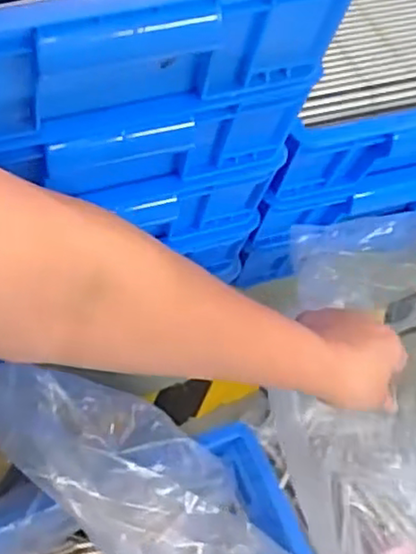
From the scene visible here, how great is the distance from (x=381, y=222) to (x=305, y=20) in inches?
15.59

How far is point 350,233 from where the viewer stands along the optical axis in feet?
2.381

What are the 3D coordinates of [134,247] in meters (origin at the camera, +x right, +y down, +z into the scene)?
(-0.040, -0.017, 0.340)

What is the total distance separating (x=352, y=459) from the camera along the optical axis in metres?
0.718

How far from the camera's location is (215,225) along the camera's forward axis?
1.978ft

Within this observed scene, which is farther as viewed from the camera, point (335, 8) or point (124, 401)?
point (124, 401)

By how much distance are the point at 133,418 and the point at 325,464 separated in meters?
0.240

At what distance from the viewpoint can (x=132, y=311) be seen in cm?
35.6

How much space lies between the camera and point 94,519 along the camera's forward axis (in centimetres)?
40.0

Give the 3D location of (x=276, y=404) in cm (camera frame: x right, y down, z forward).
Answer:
(6.7, 12.7, 73.6)

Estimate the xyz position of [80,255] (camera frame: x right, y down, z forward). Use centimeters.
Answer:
(-6.4, -1.1, 31.0)

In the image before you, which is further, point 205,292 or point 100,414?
point 100,414

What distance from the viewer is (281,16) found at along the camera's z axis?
36.6 centimetres

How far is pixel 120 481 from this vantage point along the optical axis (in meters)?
0.407

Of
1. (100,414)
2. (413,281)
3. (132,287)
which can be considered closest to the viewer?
(132,287)

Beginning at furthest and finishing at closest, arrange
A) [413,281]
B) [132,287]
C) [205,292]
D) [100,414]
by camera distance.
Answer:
[413,281], [100,414], [205,292], [132,287]

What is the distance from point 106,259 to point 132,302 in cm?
3.6

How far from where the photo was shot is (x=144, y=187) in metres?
0.495

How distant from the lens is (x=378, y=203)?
2.295 feet

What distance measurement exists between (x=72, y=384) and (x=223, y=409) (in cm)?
22.3

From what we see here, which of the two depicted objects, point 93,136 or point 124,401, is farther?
point 124,401

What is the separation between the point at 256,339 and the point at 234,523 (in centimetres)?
10.2

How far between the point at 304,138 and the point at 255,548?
30.4 cm
